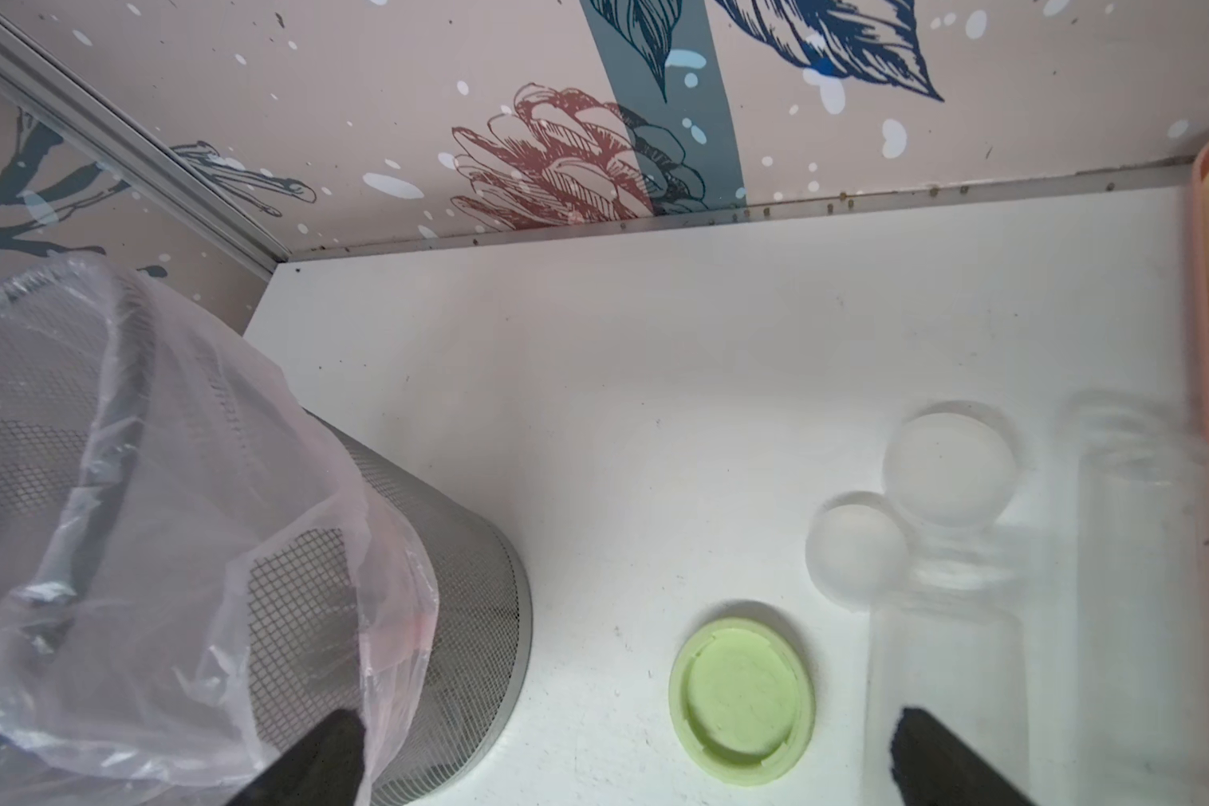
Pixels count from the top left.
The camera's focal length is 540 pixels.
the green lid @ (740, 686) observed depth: 308 millimeters
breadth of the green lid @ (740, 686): 78 millimeters
